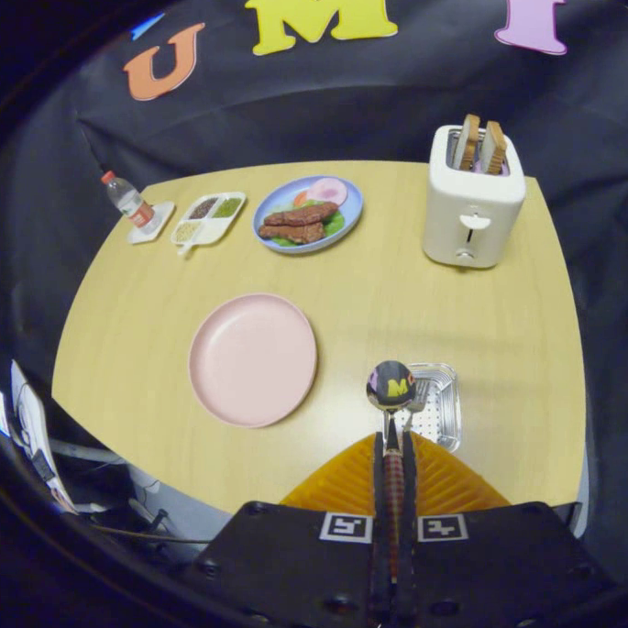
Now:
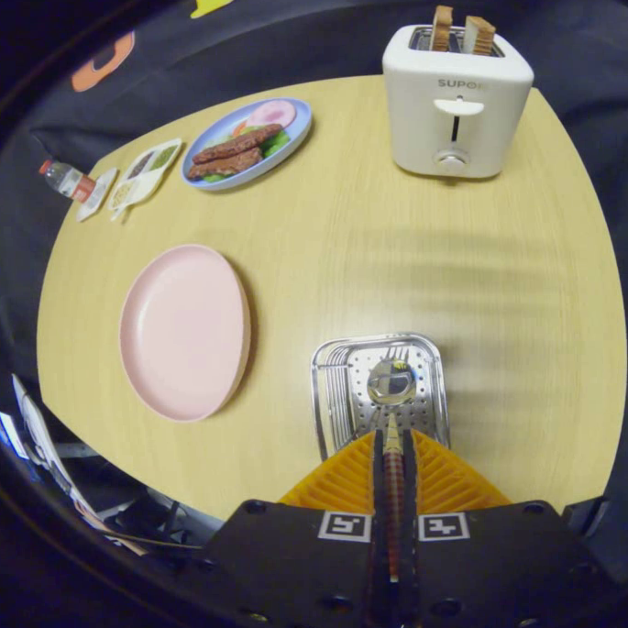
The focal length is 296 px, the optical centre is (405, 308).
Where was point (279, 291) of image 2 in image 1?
[337, 339]
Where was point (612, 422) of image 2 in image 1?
[576, 443]
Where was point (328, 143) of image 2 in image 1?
[374, 227]
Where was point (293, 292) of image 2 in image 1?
[348, 341]
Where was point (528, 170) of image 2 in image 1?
[519, 260]
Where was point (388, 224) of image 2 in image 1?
[418, 299]
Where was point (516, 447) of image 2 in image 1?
[501, 457]
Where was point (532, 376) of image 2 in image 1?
[512, 407]
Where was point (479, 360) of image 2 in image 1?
[475, 395]
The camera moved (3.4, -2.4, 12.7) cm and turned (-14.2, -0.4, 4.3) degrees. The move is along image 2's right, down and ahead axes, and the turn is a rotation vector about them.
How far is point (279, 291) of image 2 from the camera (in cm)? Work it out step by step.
Same point in image 1: (337, 339)
Lens distortion: too large to triangulate
Depth ≈ 27.5 cm
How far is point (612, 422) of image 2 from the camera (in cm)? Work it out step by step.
Same point in image 1: (576, 443)
Lens distortion: too large to triangulate
Depth ≈ 23.2 cm
